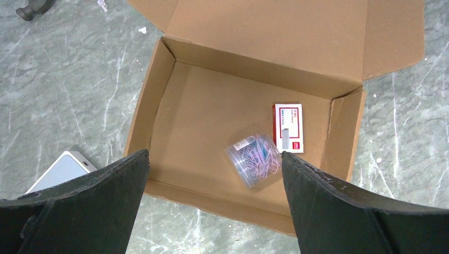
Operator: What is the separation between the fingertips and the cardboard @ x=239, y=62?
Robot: About 18.4 cm from the cardboard @ x=239, y=62.
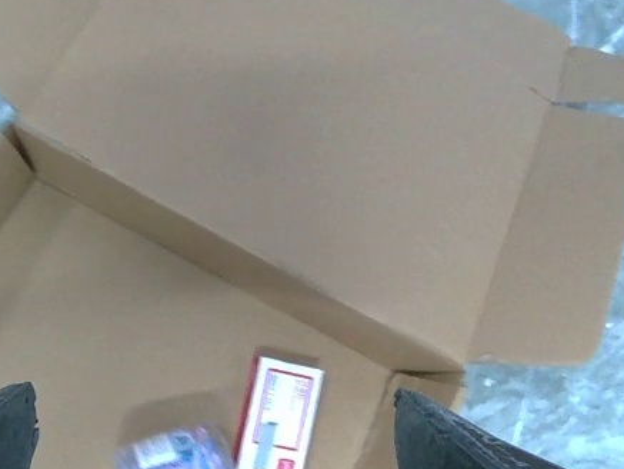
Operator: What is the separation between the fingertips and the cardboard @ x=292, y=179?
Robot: About 19.0 cm from the cardboard @ x=292, y=179.
